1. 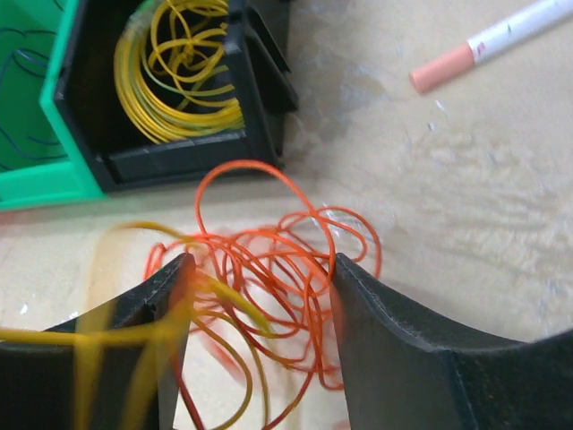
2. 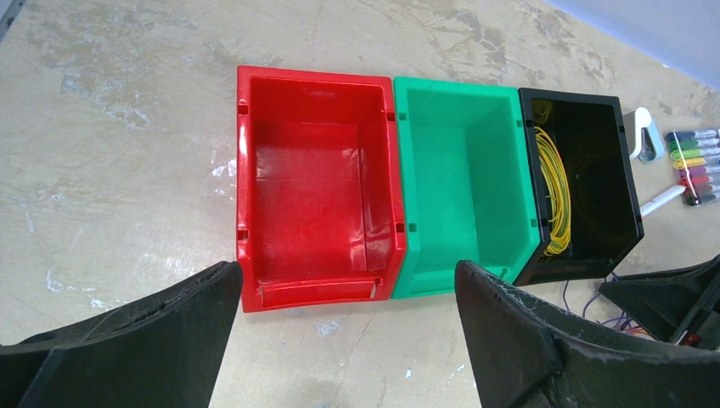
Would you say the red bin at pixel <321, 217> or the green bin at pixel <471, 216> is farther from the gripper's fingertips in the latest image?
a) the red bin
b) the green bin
b)

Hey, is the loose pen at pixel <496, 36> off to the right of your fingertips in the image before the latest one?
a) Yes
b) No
a)

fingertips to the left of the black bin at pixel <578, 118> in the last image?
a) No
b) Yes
b)

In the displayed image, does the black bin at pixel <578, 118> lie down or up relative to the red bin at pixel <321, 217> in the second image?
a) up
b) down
a)

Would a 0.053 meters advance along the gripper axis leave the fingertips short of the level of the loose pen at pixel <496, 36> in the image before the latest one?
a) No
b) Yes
b)

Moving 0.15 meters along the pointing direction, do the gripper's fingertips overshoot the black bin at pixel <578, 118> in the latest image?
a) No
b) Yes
a)

